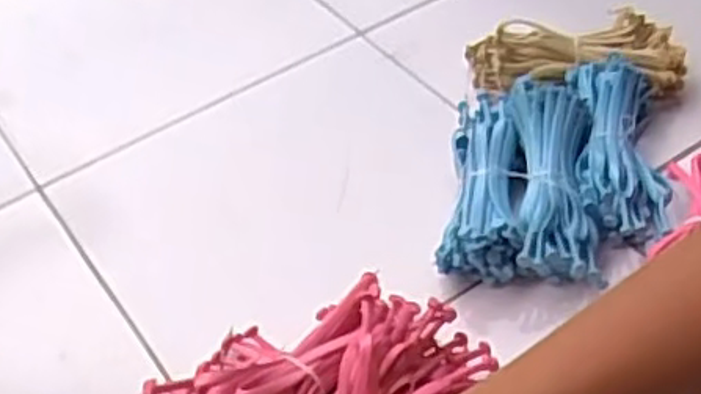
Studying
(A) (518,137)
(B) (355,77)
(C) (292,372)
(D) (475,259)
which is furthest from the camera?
(B) (355,77)

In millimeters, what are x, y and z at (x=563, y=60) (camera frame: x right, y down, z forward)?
(218, -140, 972)

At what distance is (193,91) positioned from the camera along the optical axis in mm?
1375

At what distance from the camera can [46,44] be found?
4.204 ft

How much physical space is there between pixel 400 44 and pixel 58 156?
0.538 meters

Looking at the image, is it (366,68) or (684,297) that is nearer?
(684,297)

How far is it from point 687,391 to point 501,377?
67 mm

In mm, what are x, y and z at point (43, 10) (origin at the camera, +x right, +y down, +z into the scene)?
(-381, -233, 1259)

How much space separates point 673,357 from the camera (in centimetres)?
33.0

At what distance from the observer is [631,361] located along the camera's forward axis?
0.331 m

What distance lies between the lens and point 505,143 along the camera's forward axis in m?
0.884

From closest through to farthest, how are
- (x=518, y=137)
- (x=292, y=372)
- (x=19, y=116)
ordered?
1. (x=292, y=372)
2. (x=518, y=137)
3. (x=19, y=116)

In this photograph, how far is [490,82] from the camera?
3.248ft

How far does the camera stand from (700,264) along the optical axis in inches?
13.01

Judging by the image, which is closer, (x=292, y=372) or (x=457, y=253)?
(x=292, y=372)

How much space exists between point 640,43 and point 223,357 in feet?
1.714

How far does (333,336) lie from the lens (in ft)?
2.358

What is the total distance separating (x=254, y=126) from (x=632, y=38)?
0.402 meters

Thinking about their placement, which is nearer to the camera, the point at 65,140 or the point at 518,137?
the point at 518,137

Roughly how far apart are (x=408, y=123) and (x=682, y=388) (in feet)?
2.367

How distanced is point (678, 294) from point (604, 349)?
0.033 metres

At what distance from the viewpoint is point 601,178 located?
0.834 meters

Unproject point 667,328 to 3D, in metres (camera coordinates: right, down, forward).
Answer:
(0.112, 0.047, 0.330)
